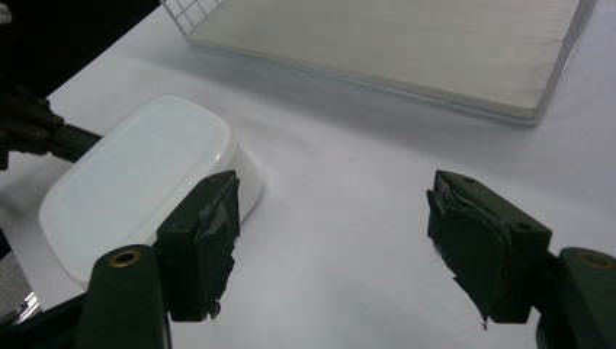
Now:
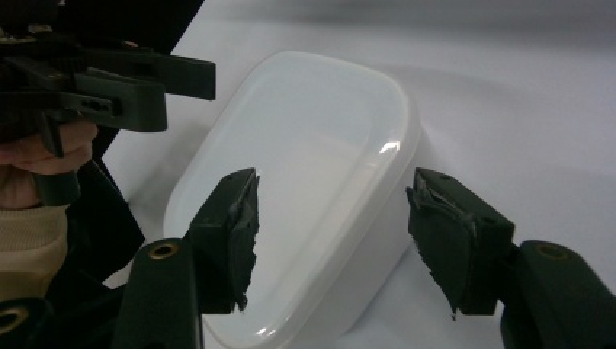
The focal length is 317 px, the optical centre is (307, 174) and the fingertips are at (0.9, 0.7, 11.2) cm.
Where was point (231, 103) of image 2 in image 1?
[120, 125]
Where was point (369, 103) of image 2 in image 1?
[209, 132]
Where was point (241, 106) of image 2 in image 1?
[126, 125]
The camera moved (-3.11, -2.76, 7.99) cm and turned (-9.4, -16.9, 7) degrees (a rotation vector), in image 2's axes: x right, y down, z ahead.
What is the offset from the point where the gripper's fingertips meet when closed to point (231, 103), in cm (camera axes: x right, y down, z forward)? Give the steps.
Match in image 1: (120, 125)
Lens distortion: small, but the parallax is too slight for a reliable depth
Depth: about 17.9 cm
Right of the camera = (x - centre x) * depth / focal length = (231 - 307) * 17.9 / 317 = -4.3 cm
Down from the camera = (y - centre y) * depth / focal length = (103 - 174) * 17.9 / 317 = -4.0 cm
Offset = (right, down, depth) - fingertips = (-4.3, -4.0, 17.9) - (0.9, 0.7, 11.2) = (-5.2, -4.7, 6.7) cm
Between the fingers? no
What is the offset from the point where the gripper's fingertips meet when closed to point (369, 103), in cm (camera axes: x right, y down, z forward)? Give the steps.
Match in image 1: (209, 132)
Lens distortion: small
Corrected for the turn = (209, 132) rotated by (9.4, 16.9, -7) degrees = (296, 87)
Disparity in x = 296 - 369 = -73 px
Pixels from centre = 296 - 307 = -11 px
Depth = (focal length * move right - pixels from centre * move ahead) / disparity = (317 * (-3.11) - (-11) * 7.99) / (-73) = (-985.87 - (-87.89)) / (-73) = -897.98 / (-73) = 12.3 cm
Right of the camera = (x - centre x) * depth / focal length = (369 - 307) * 12.3 / 317 = 2.4 cm
Down from the camera = (y - centre y) * depth / focal length = (103 - 174) * 12.3 / 317 = -2.8 cm
Offset = (right, down, depth) - fingertips = (2.4, -2.8, 12.3) - (0.9, 0.7, 11.2) = (1.5, -3.5, 1.1) cm
Between the fingers? no
